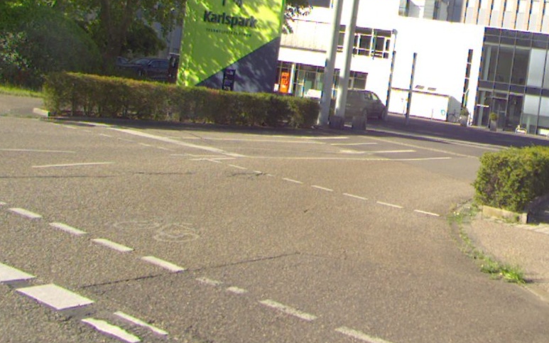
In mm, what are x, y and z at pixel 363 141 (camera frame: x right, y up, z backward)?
(3087, 963, -24122)

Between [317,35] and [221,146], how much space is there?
4524 centimetres

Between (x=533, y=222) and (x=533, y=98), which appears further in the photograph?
(x=533, y=98)

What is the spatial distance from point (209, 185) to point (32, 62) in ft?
52.3

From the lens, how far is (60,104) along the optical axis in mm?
19308

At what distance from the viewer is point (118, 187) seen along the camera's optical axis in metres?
9.87

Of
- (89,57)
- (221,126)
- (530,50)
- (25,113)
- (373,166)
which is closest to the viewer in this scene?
(373,166)

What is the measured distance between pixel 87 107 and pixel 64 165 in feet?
29.3

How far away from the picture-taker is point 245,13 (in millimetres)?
31406

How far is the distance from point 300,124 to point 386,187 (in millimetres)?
12803

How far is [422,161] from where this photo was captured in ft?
65.0

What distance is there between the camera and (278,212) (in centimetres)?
916

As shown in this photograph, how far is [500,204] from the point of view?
10600 millimetres

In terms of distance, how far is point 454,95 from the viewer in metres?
55.7

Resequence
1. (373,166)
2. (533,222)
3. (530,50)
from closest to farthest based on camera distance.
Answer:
(533,222)
(373,166)
(530,50)

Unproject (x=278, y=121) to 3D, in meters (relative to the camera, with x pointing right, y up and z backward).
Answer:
(0.17, 1.65, -24.47)

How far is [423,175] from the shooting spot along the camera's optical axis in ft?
53.2

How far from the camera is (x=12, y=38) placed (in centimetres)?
2509

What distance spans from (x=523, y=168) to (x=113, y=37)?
100 feet

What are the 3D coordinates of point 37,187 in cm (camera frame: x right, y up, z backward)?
(-267, -15, -910)

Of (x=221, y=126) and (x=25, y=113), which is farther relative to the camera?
(x=221, y=126)

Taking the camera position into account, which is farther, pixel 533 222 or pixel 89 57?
pixel 89 57

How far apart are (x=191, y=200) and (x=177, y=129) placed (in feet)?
38.1
